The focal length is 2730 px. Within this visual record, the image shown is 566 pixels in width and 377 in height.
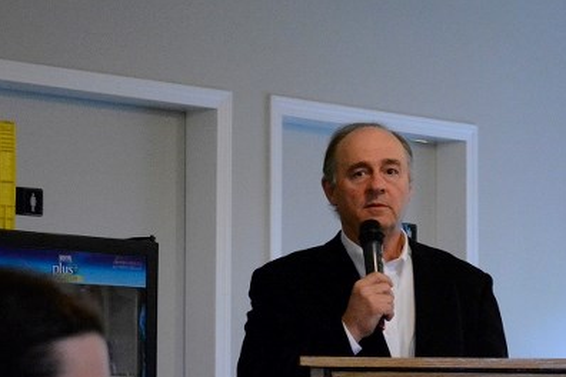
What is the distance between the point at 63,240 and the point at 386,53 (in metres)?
3.41

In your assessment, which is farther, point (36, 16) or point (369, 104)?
point (369, 104)

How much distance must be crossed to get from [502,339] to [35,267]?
1649 millimetres

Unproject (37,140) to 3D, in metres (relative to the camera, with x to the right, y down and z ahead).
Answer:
(-0.77, -0.15, 8.64)

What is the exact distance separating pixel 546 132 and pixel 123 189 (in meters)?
2.76

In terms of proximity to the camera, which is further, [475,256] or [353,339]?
[475,256]

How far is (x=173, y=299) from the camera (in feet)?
30.6

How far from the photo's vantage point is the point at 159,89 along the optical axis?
8938 millimetres

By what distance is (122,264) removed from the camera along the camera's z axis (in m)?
7.37

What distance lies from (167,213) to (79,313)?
259 inches

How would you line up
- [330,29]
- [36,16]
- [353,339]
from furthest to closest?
1. [330,29]
2. [36,16]
3. [353,339]

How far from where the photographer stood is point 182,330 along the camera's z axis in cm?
935

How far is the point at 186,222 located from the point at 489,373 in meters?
4.65

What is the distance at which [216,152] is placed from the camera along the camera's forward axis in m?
9.23

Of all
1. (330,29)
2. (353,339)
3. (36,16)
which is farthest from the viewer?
(330,29)

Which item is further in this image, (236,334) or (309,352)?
(236,334)

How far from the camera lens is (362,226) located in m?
5.37

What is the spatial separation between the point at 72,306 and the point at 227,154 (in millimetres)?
6505

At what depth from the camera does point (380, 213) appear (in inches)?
215

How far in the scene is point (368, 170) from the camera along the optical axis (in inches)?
218

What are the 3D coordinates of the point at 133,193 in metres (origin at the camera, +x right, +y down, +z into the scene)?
(-0.50, 0.02, 9.12)

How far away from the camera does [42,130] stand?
8.67m

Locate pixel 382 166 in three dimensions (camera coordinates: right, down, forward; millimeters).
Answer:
(201, -45, 5535)
